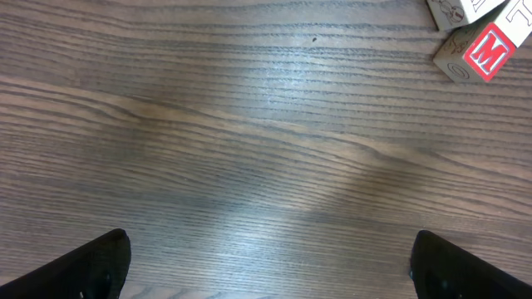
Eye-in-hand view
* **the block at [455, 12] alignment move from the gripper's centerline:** right by 5.2in, up by 3.0in
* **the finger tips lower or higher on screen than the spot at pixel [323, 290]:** higher
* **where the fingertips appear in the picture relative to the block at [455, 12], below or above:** below
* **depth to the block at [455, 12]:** 7.4in
